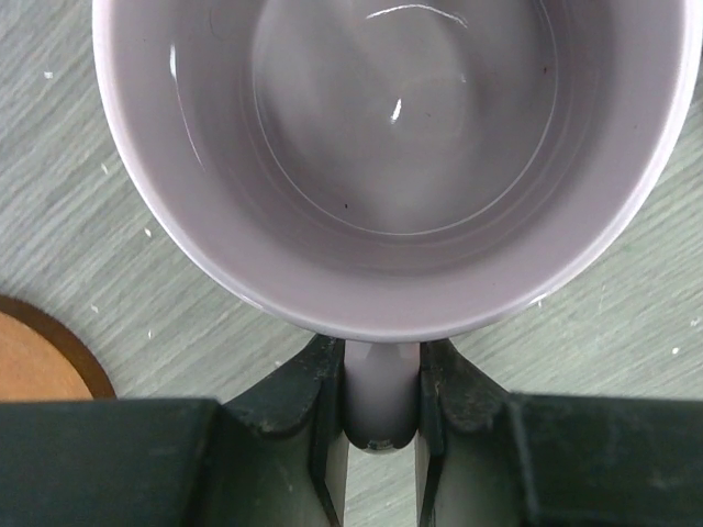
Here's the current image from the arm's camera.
- How much distance separates the camera from the lilac mug at column 394, row 165? Use inches.
- It's roughly 6.3 inches from the lens.
- How much distance separates the camera from the point at column 389, row 124? Use inches.
- It's roughly 6.2 inches from the lens.
- How much distance separates the camera from the point at column 480, row 361? Use inches.
- It's roughly 6.9 inches from the lens.
- How much distance separates the camera from the point at column 126, row 105? Use inches.
- It's roughly 3.3 inches from the lens.
- How much distance separates the camera from the point at column 11, row 362? Use inches.
- It's roughly 8.0 inches from the lens.
